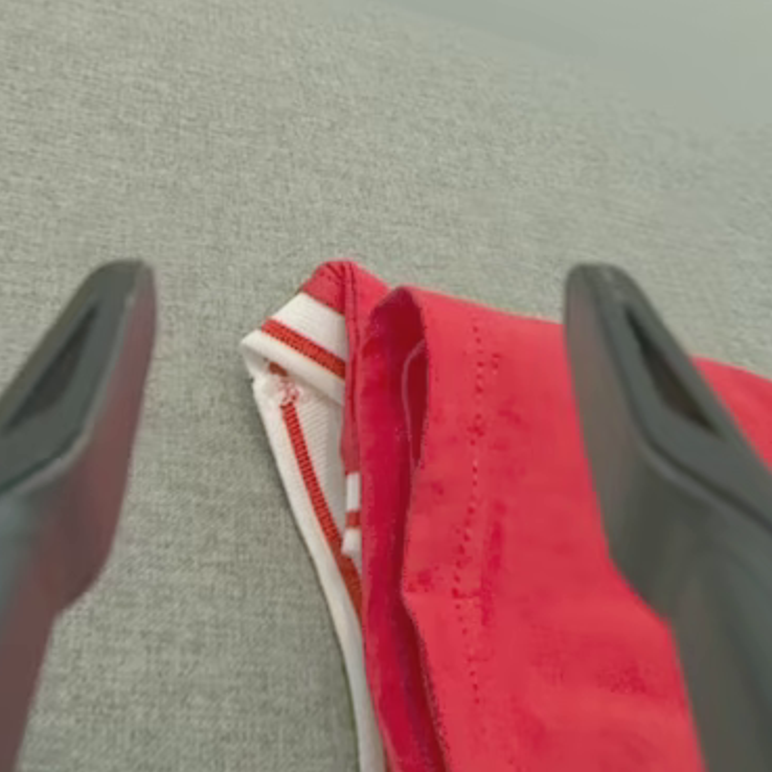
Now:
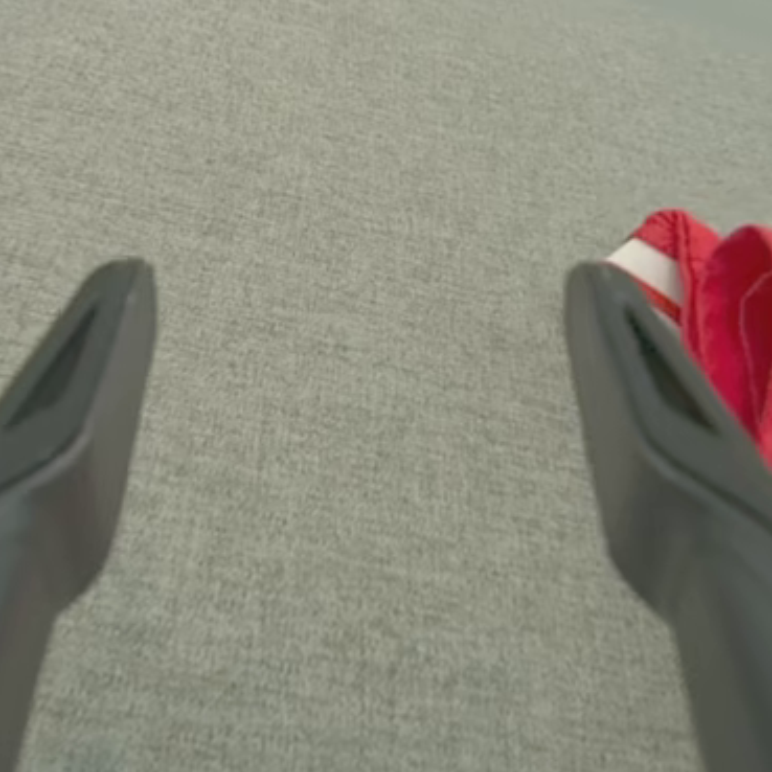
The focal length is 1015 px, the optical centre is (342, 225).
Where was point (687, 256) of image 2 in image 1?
[353, 313]
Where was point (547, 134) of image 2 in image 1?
[240, 164]
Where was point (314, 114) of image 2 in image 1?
out of view
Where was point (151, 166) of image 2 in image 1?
out of view
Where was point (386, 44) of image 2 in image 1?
[67, 66]
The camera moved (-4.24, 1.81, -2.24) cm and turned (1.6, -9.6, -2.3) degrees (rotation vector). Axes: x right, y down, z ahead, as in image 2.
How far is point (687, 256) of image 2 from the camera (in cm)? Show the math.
Same point in image 1: (353, 313)
Lens distortion: small
Without the rotation = (353, 313) rotated by (-1.6, 9.6, 2.3) degrees = (521, 347)
Shift in x = 521 - 687 = -166 px
Pixels from centre = 521 - 342 = 179 px
Depth = (focal length * move right - pixels from centre * move ahead) / shift = (1015 * (-4.24) - 179 * (-2.24)) / (-166) = (-4303.6 - (-400.96)) / (-166) = -3902.64 / (-166) = 23.5 cm
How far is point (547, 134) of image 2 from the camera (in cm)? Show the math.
Same point in image 1: (240, 164)
Lens distortion: small
Without the rotation = (240, 164) rotated by (-1.6, 9.6, 2.3) degrees = (412, 192)
Shift in x = 412 - 547 = -135 px
Pixels from centre = 412 - 342 = 70 px
Depth = (focal length * move right - pixels from centre * move ahead) / shift = (1015 * (-4.24) - 70 * (-2.24)) / (-135) = (-4303.6 - (-156.8)) / (-135) = -4146.8 / (-135) = 30.7 cm
